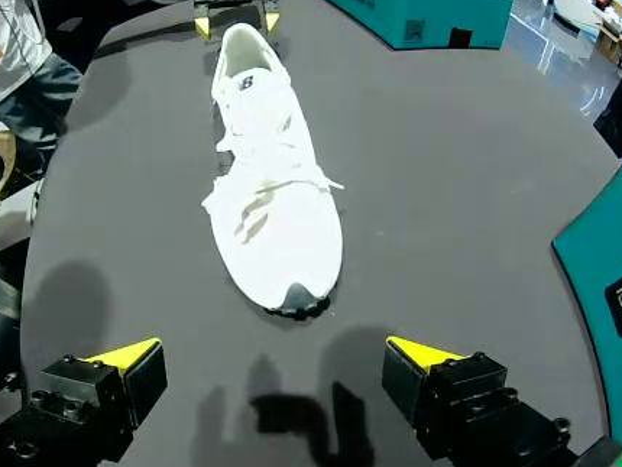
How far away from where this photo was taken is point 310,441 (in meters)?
0.194

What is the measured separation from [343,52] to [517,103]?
12.15 inches

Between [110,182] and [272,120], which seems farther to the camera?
[110,182]

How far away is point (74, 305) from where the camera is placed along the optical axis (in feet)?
0.801

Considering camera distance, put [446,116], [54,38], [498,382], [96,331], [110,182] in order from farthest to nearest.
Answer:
[54,38] → [446,116] → [110,182] → [96,331] → [498,382]

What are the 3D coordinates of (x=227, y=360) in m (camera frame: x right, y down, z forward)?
(-0.065, 0.103, 0.227)

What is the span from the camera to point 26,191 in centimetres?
61.9

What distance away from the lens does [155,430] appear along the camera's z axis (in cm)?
19.2

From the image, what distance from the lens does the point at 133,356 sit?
0.268ft

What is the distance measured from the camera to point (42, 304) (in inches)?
9.54

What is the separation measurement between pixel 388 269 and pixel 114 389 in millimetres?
234

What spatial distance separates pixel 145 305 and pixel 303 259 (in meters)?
0.161

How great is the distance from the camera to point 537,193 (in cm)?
30.3

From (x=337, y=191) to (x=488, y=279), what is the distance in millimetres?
174

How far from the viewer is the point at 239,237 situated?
219 millimetres

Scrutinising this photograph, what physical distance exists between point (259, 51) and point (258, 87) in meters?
0.080

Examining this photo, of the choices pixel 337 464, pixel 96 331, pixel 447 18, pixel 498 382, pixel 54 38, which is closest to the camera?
pixel 498 382

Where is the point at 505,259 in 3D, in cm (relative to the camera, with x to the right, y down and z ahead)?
(19.7, 2.5, 26.4)

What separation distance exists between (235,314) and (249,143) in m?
0.140

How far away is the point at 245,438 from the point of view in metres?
0.195

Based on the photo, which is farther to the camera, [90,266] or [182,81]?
[182,81]

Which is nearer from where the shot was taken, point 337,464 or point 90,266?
point 337,464

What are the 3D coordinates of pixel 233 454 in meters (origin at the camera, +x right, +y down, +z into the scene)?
(-0.054, 0.173, 0.187)
